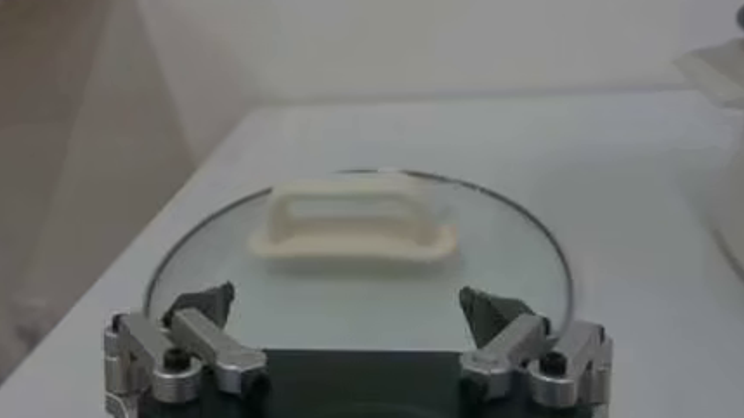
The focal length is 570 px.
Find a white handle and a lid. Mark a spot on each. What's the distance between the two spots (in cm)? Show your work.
White handle: pixel (406, 236), depth ≈ 36.7 cm
Lid: pixel (349, 252), depth ≈ 36.6 cm
Gap across the image ≈ 3.8 cm
Depth gap = 36.7 - 36.6 = 0.1 cm
Distance = sqrt(gap across the image^2 + depth gap^2) = sqrt(3.8^2 + 0.1^2) = 3.8 cm
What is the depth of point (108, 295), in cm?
39.7
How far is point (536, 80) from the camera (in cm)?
65.1
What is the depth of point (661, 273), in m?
0.350
